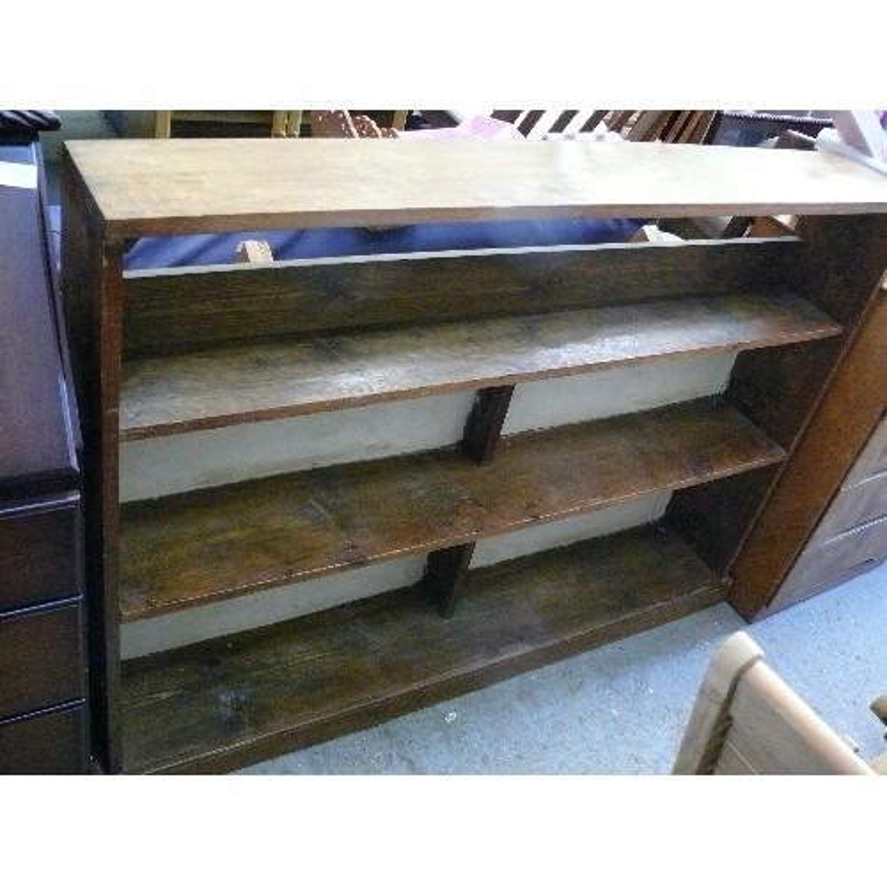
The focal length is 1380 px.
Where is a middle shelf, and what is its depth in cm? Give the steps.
Position in the image: (414, 504)
Opposite edges: (121, 563), (760, 435)
Span in pixels = sqrt((760 - 121)**2 + (563 - 435)**2) = 652 px
Actual span ~ 131.6 cm
Distance from the camera = focal length * actual span / span in pixels = 1380 * 131.6 / 652 = 278.5 cm
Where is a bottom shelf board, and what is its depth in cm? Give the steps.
Position in the image: (398, 651)
Opposite edges: (126, 731), (701, 566)
Span in pixels = sqrt((701 - 126)**2 + (731 - 566)**2) = 598 px
Actual span ~ 133.6 cm
Distance from the camera = focal length * actual span / span in pixels = 1380 * 133.6 / 598 = 308.3 cm
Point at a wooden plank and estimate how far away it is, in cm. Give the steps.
Position in the image: (440, 359)
Opposite edges: (121, 401), (824, 316)
Span in pixels = sqrt((824 - 121)**2 + (401 - 316)**2) = 708 px
Actual span ~ 129.8 cm
Distance from the camera = focal length * actual span / span in pixels = 1380 * 129.8 / 708 = 253.0 cm
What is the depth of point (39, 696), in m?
2.321
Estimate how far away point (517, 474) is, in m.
2.947
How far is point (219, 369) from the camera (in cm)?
238.1
